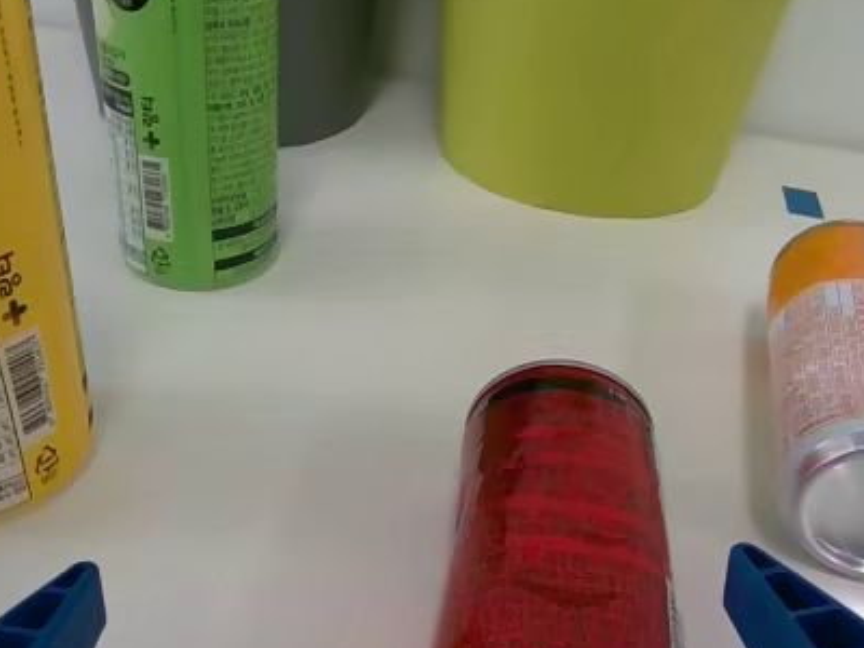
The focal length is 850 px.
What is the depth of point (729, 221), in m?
0.43
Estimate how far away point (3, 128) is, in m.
0.18
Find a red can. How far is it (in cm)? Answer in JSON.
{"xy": [558, 588], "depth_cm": 16.2}
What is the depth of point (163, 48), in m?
0.28
